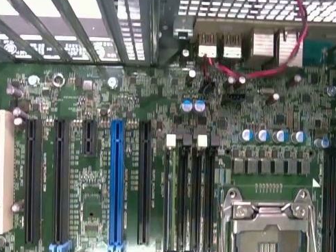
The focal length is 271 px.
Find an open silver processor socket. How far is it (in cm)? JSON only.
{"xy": [270, 251], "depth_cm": 20.9}
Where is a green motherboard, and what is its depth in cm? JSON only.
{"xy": [86, 218], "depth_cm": 20.4}
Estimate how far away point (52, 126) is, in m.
0.20
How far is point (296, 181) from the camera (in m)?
0.21
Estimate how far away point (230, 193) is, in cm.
21.1
